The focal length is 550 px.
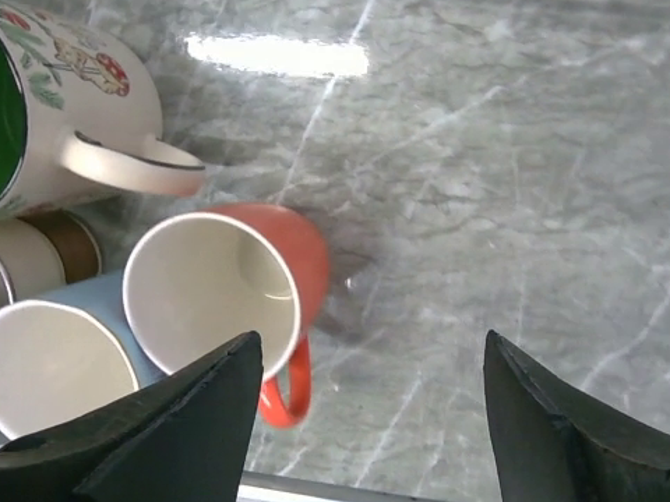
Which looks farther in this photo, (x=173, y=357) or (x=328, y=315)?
(x=328, y=315)

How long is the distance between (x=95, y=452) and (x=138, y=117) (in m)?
0.27

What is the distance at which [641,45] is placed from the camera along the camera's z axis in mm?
276

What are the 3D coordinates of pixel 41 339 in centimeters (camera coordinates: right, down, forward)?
(-13.8, 4.2, 27.0)

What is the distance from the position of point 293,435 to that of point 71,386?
5.65 inches

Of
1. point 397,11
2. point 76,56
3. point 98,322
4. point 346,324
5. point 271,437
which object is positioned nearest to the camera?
point 98,322

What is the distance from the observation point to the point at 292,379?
0.29 m

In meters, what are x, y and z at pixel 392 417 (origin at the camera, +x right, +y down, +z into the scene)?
(0.038, 0.108, 0.349)

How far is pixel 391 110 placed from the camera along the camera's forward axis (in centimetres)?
31.1

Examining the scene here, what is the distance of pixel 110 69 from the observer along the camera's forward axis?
11.68 inches

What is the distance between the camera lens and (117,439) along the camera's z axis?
0.263 ft

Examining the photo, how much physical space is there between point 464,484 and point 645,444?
12.13 inches

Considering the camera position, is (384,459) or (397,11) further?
(384,459)

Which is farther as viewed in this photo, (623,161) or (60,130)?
(623,161)

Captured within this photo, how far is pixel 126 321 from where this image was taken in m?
0.26

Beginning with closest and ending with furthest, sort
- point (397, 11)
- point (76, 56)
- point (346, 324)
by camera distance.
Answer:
point (76, 56) → point (397, 11) → point (346, 324)

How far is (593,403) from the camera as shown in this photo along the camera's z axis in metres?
0.09

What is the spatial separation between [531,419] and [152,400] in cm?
6.8

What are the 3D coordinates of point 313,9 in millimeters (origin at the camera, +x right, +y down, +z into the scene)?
(-11, -133, 310)

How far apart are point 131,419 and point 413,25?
26.8cm

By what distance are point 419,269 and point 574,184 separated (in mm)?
100

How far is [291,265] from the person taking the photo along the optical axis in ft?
0.78

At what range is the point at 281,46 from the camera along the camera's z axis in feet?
1.04
